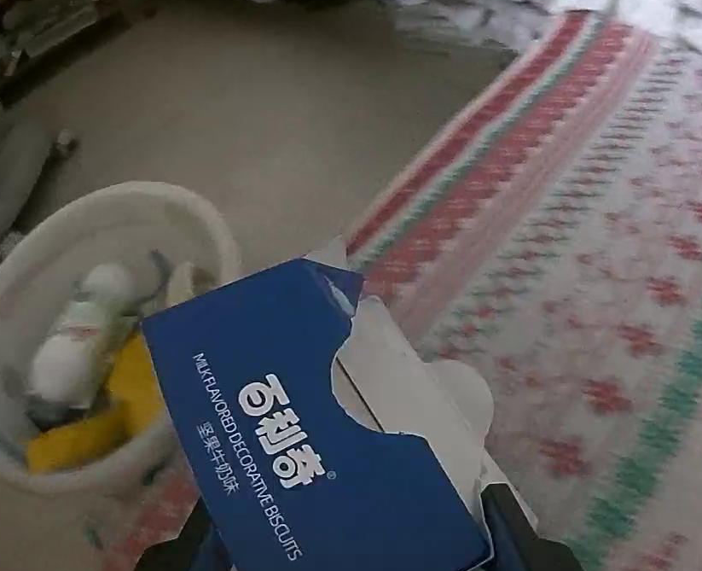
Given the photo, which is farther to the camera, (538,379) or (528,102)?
(528,102)

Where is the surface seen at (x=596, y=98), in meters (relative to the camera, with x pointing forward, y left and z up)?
(0.257, -0.134, 0.108)

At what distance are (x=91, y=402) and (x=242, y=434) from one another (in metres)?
0.216

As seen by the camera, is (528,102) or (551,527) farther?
(528,102)

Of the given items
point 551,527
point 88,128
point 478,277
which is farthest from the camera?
point 88,128

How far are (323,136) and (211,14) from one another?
0.733 metres

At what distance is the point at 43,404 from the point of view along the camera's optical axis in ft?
0.908

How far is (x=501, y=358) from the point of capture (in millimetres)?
181

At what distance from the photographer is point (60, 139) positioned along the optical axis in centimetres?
91.4

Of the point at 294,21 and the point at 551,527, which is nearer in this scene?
the point at 551,527

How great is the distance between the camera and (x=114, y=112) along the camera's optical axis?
3.295ft

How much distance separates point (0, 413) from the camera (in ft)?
0.831

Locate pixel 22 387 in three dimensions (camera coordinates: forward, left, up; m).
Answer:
(0.287, 0.212, -0.058)

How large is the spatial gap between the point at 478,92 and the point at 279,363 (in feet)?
2.541

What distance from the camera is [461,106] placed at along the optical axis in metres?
0.768

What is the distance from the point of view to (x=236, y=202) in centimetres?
72.8

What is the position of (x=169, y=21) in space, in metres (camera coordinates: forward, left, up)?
(1.273, 0.497, 0.747)

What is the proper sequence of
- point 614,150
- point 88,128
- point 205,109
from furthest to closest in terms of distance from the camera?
1. point 88,128
2. point 205,109
3. point 614,150

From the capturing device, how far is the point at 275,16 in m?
1.108

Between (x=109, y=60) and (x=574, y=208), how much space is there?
136.9 cm

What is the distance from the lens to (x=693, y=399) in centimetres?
15.6

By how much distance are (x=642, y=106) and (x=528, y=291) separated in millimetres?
150

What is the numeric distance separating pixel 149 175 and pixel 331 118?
1.020 ft
